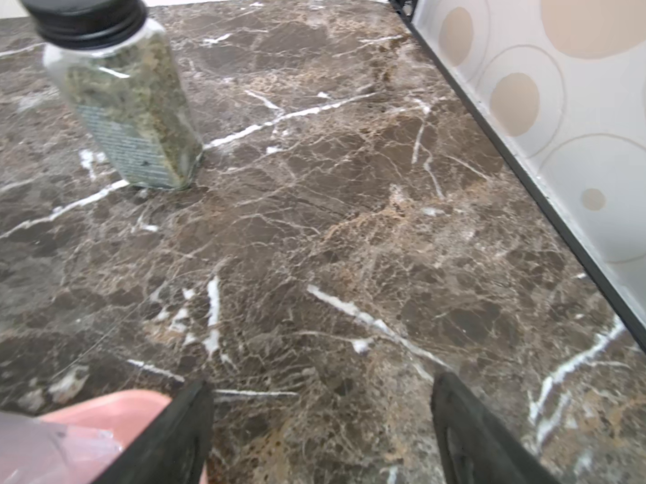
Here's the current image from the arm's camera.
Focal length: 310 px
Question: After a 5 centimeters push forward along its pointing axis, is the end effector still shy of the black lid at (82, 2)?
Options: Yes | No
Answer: Yes

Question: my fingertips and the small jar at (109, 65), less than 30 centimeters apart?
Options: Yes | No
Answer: Yes

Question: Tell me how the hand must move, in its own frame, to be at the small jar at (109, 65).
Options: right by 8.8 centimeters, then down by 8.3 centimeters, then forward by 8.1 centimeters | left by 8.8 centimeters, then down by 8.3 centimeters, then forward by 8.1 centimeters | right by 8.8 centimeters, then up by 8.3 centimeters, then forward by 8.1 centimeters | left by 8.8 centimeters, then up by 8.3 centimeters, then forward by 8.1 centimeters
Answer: left by 8.8 centimeters, then up by 8.3 centimeters, then forward by 8.1 centimeters

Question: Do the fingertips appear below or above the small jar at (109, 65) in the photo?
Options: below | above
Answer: below

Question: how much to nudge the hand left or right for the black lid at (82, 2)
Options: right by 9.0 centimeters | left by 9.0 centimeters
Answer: left by 9.0 centimeters

